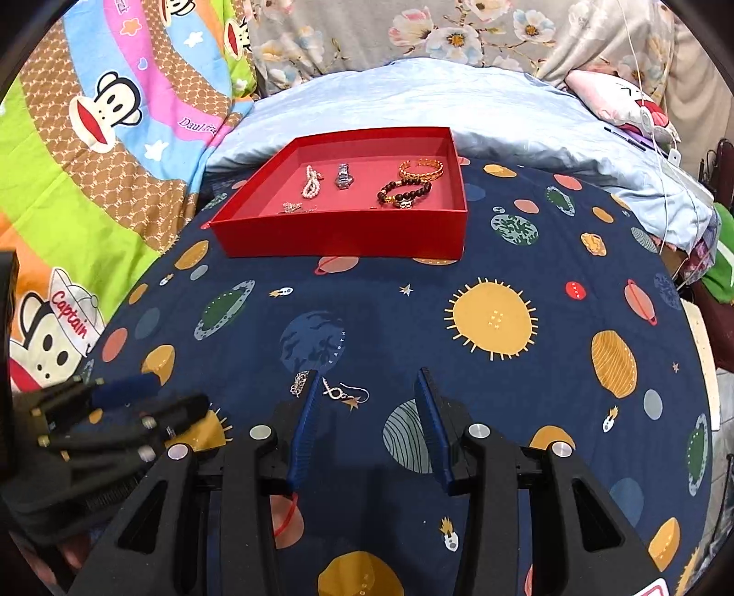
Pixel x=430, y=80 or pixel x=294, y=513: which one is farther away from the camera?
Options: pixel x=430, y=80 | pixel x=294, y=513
pixel x=430, y=80
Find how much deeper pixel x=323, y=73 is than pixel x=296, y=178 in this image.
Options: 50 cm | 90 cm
50 cm
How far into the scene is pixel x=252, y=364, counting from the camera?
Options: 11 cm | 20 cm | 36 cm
20 cm
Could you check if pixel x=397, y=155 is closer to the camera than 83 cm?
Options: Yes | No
Yes
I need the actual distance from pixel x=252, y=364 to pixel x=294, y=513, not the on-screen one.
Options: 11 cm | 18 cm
11 cm
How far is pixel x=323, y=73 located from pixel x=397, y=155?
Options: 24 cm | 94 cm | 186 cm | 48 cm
94 cm
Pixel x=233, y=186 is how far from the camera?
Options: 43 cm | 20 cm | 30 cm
43 cm
